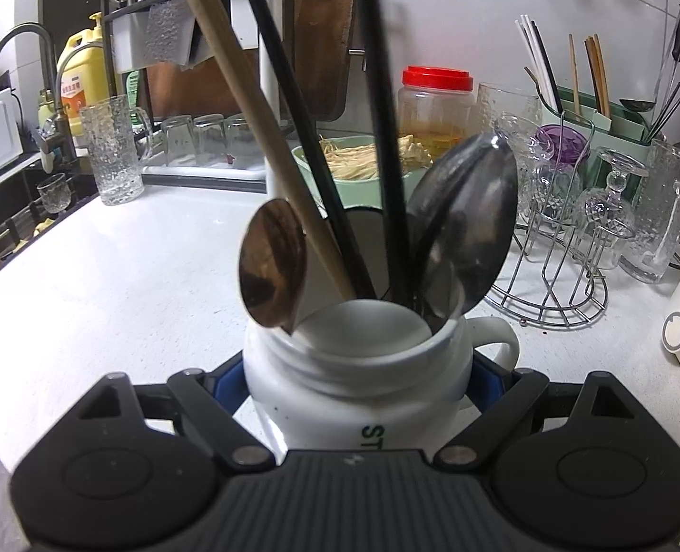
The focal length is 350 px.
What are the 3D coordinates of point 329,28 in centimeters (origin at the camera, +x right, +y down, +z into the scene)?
(-1.8, -33.6, 39.1)

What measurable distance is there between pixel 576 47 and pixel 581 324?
0.386 metres

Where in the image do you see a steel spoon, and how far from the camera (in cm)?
[464,232], 7.7 cm

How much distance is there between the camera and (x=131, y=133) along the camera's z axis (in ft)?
1.403

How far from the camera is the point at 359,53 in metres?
0.404

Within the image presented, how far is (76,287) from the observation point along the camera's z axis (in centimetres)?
29.8

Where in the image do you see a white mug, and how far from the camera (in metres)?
(349,393), 0.082 metres

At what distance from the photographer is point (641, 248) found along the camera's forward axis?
285 mm

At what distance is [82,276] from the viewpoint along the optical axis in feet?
1.021

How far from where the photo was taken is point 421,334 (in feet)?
0.275

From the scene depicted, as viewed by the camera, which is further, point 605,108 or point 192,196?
point 192,196

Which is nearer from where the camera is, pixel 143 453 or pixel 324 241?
pixel 143 453

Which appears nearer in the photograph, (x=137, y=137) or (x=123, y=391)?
(x=123, y=391)

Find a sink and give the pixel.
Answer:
[12,198]

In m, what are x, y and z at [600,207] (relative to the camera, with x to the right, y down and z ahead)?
(0.244, -0.063, 0.260)

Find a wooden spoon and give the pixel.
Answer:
(271, 267)

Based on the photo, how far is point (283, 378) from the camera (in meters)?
0.088

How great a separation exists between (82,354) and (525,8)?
64.0 cm

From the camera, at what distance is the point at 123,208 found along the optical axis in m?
0.435

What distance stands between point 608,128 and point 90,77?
1040mm

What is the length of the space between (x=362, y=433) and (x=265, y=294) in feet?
0.141
